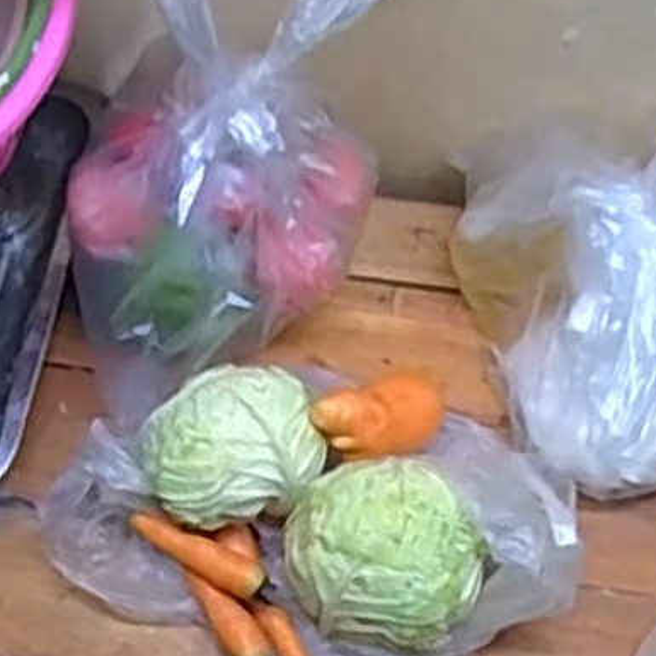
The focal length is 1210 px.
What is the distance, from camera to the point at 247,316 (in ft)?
2.058

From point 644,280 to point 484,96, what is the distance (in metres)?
0.186

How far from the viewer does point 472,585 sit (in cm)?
57.8

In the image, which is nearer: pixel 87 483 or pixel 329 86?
pixel 87 483

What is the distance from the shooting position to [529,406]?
0.643 m

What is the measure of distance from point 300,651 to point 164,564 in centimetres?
8.2

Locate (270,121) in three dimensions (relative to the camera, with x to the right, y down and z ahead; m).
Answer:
(-0.029, -0.101, 0.600)

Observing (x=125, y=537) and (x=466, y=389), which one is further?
(x=466, y=389)

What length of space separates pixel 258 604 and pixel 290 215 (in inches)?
7.71

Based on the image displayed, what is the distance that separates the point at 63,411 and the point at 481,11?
0.315 meters

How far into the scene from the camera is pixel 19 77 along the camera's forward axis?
0.515 metres

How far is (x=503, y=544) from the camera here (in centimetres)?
56.5

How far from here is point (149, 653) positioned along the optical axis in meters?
0.600

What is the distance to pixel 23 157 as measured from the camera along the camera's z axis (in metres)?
0.725

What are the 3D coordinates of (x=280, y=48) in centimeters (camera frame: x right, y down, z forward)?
(-2.4, -13.9, 60.9)

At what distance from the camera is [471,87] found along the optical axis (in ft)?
2.293

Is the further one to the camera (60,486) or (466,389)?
(466,389)

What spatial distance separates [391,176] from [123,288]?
8.65 inches

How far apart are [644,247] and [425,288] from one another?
0.613ft

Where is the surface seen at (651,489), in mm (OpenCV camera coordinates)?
(168, 84, 633)

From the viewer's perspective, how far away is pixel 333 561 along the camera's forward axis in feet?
1.849
